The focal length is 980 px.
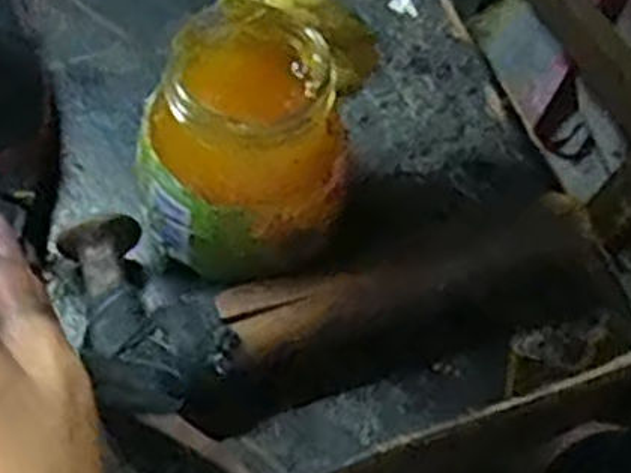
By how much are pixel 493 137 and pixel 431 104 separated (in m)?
0.029

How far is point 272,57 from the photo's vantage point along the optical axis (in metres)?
0.316

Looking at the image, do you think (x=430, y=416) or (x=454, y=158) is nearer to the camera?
(x=430, y=416)

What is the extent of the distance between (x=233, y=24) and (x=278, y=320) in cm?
9.8

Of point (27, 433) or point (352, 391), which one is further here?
point (352, 391)

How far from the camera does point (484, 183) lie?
393 millimetres

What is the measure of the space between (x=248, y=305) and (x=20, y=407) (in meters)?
0.098

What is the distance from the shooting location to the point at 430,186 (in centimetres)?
38.8

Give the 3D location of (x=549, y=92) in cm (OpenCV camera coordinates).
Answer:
(29.9, -18.5, 126.6)

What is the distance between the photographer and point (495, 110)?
1.348 feet

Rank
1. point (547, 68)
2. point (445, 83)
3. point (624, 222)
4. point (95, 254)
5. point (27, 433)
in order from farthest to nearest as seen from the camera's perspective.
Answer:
point (547, 68) → point (624, 222) → point (445, 83) → point (95, 254) → point (27, 433)

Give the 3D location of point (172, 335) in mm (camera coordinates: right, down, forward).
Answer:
(-46, 32, 314)

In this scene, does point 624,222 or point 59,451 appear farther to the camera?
point 624,222

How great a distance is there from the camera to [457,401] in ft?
1.135

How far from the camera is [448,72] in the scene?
41.9 cm

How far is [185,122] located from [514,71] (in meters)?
1.033

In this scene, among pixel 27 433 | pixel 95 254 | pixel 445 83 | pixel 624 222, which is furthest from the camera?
pixel 624 222

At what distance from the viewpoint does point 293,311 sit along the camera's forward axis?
32.4 centimetres

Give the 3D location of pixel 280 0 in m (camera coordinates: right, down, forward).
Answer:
(-0.011, -0.074, 0.303)

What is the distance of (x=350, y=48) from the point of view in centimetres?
31.2

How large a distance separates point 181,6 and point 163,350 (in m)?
0.172

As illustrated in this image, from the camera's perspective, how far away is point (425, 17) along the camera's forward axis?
43.4cm
